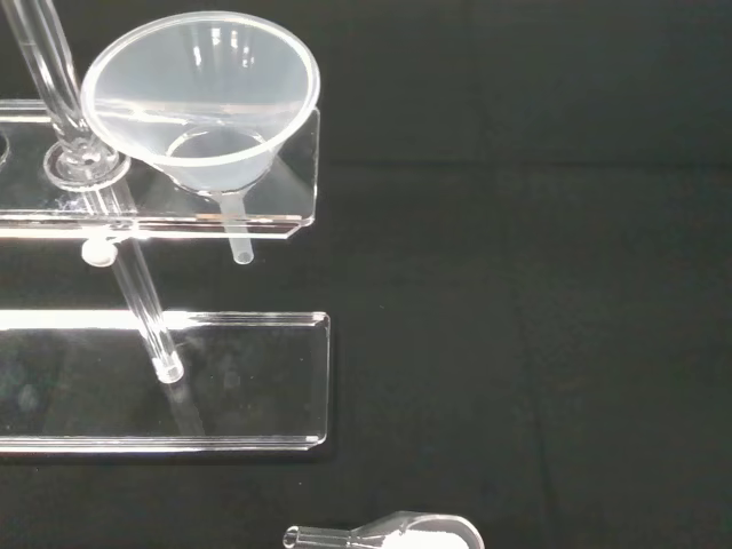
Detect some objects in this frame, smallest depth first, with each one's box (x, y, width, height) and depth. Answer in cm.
1. clear glass tube: [81, 180, 55, 37], 29.4 cm
2. clear glass tube: [0, 0, 121, 185], 29.8 cm
3. translucent plastic funnel: [81, 11, 239, 252], 30.6 cm
4. clear glass tube: [112, 239, 72, 145], 35.5 cm
5. clear acrylic rack: [0, 0, 331, 454], 44.5 cm

